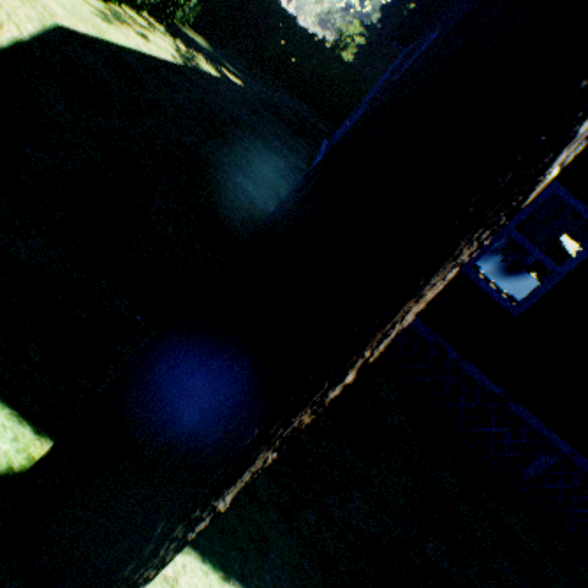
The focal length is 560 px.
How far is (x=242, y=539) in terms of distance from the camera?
4.24 m

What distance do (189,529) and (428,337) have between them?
586 centimetres

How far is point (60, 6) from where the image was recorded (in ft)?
27.9

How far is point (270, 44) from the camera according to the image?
23636 millimetres

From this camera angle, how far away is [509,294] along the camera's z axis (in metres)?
18.4

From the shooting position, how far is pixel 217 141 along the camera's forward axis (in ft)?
31.0

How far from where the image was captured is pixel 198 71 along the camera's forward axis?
12488 mm

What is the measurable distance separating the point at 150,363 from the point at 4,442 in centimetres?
148

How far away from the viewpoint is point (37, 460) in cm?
324

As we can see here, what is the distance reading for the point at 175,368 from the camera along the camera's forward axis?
2.52 meters

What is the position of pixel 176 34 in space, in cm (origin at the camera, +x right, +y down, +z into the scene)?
(-319, -698, 1457)

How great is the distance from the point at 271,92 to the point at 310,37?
251 inches

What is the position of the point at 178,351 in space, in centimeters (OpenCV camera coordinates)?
(-53, 25, 252)

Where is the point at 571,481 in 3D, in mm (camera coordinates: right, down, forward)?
(5223, 3566, 11633)

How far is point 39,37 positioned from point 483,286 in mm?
6792

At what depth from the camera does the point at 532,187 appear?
7.27 feet
